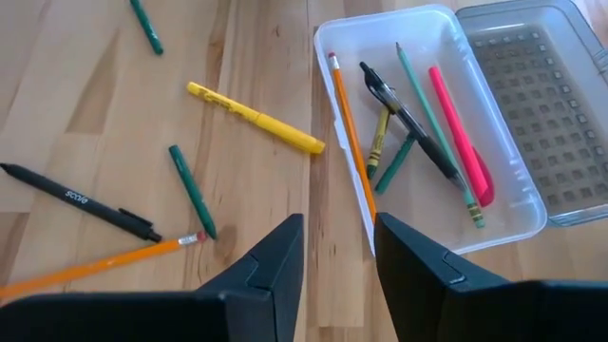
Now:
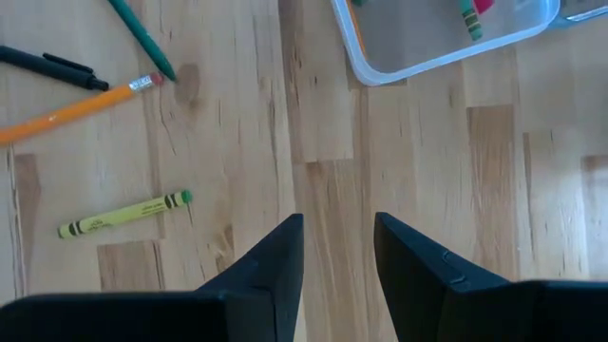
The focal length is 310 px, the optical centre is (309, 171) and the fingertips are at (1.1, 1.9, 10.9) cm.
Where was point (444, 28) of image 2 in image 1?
[450, 214]
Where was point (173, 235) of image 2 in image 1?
out of view
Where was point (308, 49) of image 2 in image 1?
[330, 224]
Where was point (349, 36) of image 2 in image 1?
[366, 218]
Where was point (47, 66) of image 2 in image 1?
[119, 218]
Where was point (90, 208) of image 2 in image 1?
out of view
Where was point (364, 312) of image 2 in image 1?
out of view
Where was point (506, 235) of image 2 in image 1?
out of view
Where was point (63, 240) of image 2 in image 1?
out of view
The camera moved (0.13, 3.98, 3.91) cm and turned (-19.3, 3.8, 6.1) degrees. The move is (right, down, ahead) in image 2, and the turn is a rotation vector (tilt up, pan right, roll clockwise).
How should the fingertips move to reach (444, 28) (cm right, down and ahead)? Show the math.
Same point in image 1: (450, 214)
Lens distortion: small
Corrected for the turn = (450, 214) rotated by (19.3, -3.8, -6.1) degrees = (426, 95)
Shift in y = 95 − 28 = 67 px
Pixels from centre = 95 − 171 = -76 px
Depth = (focal length × move down − pixels from centre × move ahead) ÷ shift = (310 × 3.98 − (-76) × 3.91) ÷ 67 = (1233.8 − (-297.16)) ÷ 67 = 1530.96 ÷ 67 = 22.9 cm
Right of the camera ≈ 10.1 cm
Down from the camera ≈ -10.7 cm
From the fingertips = (right, down, depth) − fingertips = (10.1, -10.7, 22.9) − (1.1, 1.9, 10.9) = (9.0, -12.6, 12.0) cm
Between the fingers? no
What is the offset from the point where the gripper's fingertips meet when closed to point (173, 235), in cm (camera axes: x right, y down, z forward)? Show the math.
Same point in image 1: out of view, so can't triangulate
Depth ≈ 20.4 cm
Right of the camera = (x − centre x) × depth ÷ focal length = (173 − 309) × 20.4 ÷ 310 = -8.9 cm
Down from the camera = (y − centre y) × depth ÷ focal length = (235 − 171) × 20.4 ÷ 310 = 4.2 cm
From the fingertips = (right, down, depth) − fingertips = (-8.9, 4.2, 20.4) − (1.1, 1.9, 10.9) = (-10.0, 2.3, 9.5) cm
Between the fingers? no
